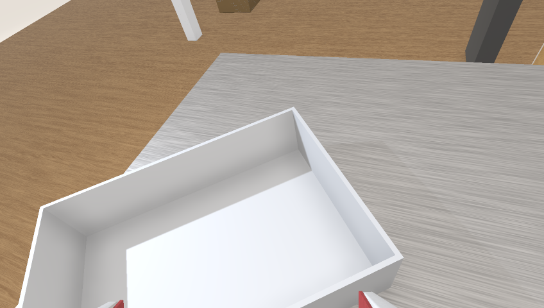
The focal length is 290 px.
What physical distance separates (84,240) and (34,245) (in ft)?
0.270

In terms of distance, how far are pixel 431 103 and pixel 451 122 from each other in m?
0.046

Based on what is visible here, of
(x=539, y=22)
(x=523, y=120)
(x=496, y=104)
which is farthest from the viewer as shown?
(x=539, y=22)

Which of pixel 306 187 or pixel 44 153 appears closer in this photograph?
pixel 306 187

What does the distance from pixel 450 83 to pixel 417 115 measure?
9.2cm

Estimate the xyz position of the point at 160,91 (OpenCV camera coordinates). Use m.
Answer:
(-0.868, -0.488, 2.237)

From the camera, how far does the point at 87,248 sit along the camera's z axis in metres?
0.371

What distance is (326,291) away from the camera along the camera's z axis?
219 millimetres

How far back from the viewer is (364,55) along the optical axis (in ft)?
6.808

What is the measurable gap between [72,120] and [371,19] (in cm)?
250.7

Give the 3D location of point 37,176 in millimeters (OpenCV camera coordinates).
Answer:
(-1499, 146, 1835)

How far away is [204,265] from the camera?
32.9 cm

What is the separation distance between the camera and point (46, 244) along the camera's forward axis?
1.016 ft

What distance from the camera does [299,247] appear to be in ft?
1.061

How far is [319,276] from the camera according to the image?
0.300m

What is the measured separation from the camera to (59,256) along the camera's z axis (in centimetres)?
32.1

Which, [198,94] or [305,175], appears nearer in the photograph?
[305,175]
